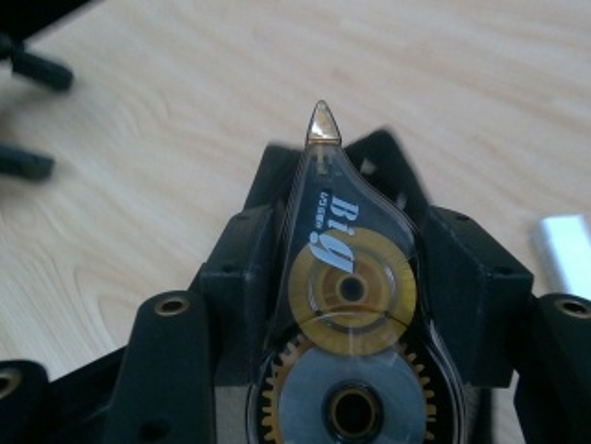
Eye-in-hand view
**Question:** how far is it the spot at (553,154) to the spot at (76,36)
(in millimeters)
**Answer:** Roughly 411 millimeters in a straight line.

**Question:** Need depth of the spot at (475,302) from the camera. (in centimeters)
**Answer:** Somewhere near 7.4 centimeters.

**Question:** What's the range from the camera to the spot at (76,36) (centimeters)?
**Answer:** The spot at (76,36) sits about 38.0 centimeters away.

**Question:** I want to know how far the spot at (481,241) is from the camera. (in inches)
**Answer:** The depth is 3.3 inches.

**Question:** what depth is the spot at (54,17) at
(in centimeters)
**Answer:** About 41.6 centimeters from the camera.

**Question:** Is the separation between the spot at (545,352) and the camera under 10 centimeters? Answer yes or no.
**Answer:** yes

